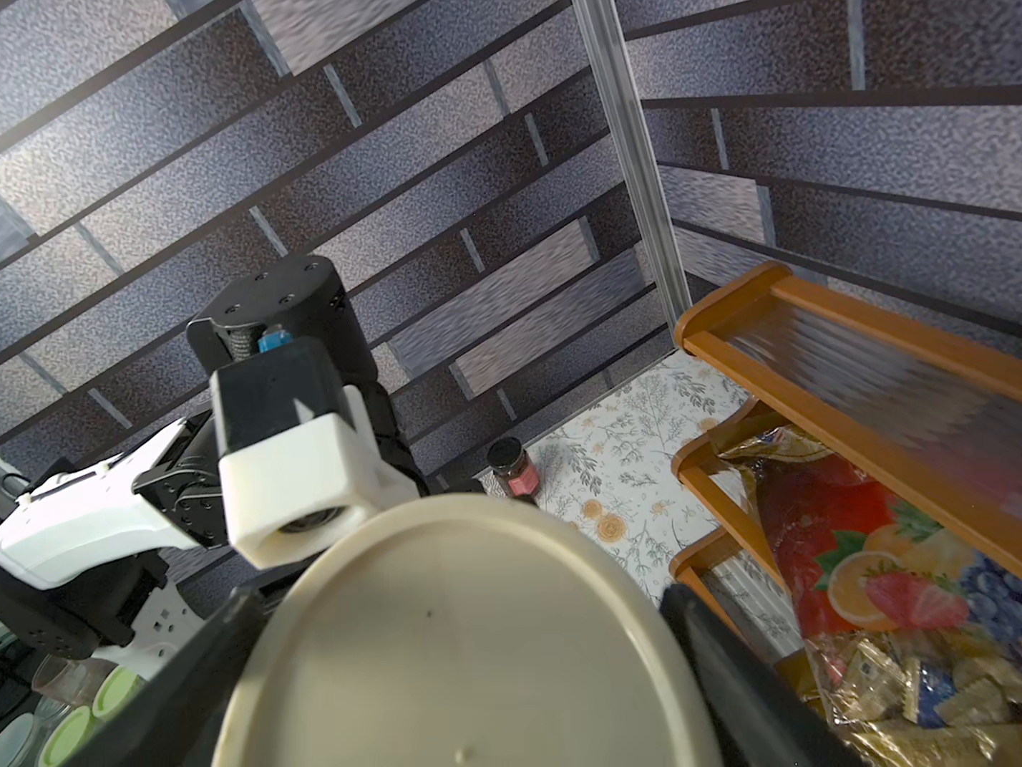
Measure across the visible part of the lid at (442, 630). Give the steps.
True size: about 6.8 cm
Edges: (264, 630), (669, 630)
Size in the image = 669 - 264 = 405 px
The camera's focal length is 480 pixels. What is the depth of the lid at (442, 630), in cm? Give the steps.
Distance = focal length * true size / size in the image = 480 * 6.8 / 405 = 8.1 cm
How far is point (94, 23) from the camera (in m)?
0.511
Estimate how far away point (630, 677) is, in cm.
7.4
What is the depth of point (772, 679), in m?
0.071
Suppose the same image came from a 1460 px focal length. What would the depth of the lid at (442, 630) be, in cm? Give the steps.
Distance = focal length * true size / size in the image = 1460 * 6.8 / 405 = 24.5 cm
